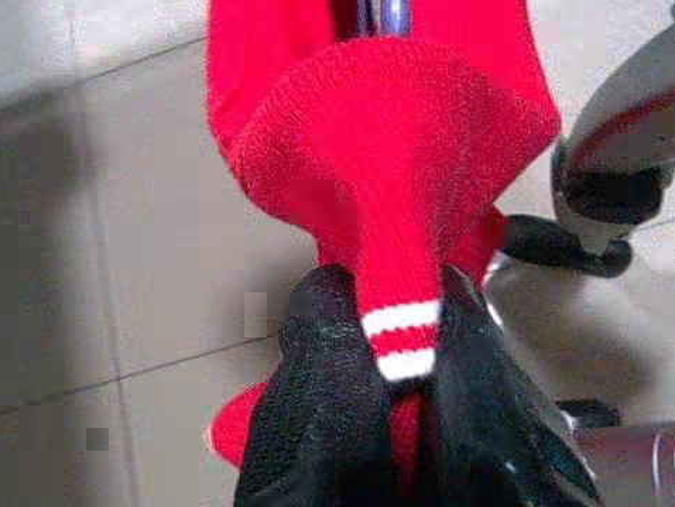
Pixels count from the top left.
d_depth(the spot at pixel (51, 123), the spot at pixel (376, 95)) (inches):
37.7
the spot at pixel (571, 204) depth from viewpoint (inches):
20.6
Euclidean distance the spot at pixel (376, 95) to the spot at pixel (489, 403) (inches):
1.5
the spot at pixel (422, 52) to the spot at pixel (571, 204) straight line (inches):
19.6
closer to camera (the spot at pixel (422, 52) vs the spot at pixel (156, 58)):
spot at pixel (422, 52)
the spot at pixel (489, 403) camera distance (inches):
2.4
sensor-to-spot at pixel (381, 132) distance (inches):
2.8
